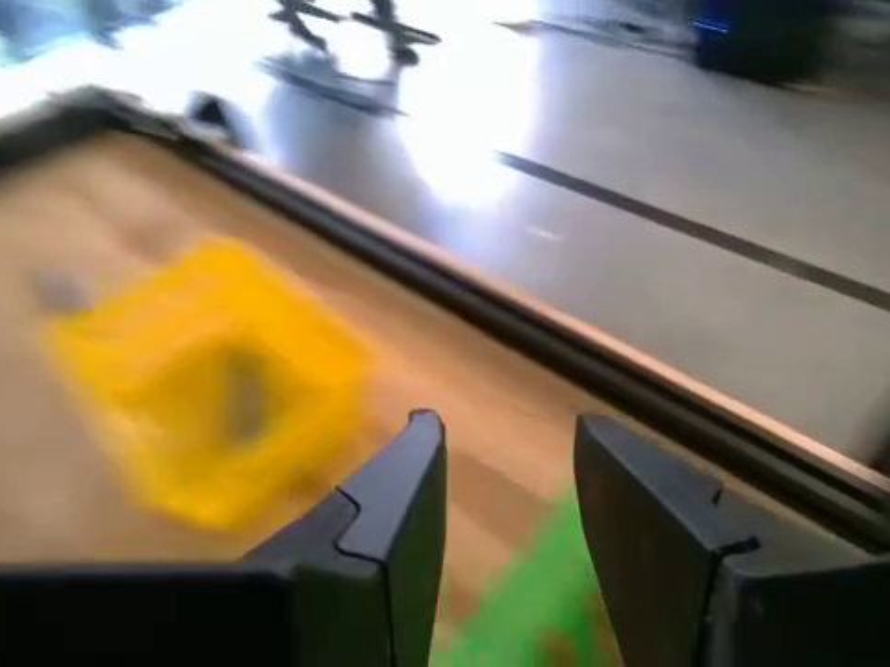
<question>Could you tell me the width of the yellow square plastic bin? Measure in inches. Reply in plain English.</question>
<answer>About 4.5 inches across.</answer>
